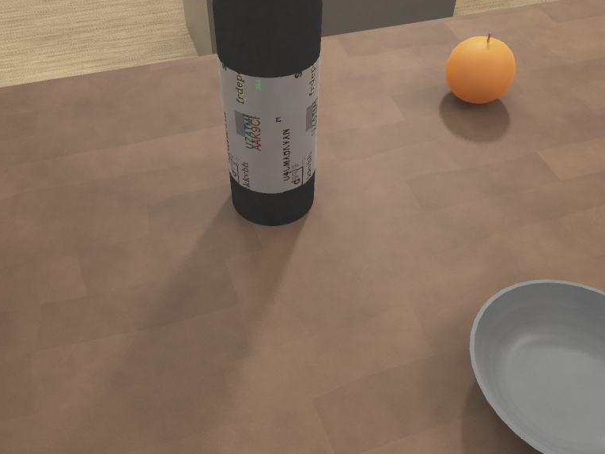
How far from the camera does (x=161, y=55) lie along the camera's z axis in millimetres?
2067

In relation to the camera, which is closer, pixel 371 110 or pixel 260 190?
pixel 260 190

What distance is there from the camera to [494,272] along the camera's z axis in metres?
0.470

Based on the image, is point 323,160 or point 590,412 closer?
point 590,412

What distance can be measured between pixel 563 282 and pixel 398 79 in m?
0.334

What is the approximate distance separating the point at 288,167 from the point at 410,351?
0.561ft

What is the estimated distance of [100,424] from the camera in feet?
1.232

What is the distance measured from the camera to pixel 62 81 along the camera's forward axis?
2.139 feet

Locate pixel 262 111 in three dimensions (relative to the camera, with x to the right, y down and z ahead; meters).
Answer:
(-0.029, -0.084, 0.412)

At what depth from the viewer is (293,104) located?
414mm

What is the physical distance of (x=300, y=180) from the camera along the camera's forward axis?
47.4 centimetres

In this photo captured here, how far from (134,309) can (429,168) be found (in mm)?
308

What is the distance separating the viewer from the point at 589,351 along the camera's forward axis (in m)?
0.416

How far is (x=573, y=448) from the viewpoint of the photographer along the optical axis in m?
0.362

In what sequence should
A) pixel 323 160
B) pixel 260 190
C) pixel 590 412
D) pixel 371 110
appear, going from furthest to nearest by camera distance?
pixel 371 110, pixel 323 160, pixel 260 190, pixel 590 412

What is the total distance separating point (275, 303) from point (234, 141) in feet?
0.431

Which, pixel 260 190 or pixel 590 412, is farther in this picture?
pixel 260 190

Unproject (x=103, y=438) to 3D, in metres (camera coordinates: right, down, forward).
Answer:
(-0.130, 0.138, 0.369)

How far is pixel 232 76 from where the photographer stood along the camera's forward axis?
1.317 feet

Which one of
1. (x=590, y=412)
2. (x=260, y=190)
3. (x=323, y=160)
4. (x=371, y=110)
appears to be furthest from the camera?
(x=371, y=110)

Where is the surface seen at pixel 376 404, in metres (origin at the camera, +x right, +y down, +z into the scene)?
(0.051, 0.122, 0.389)

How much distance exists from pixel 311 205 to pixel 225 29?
0.190 metres

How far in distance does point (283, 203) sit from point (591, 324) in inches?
10.07
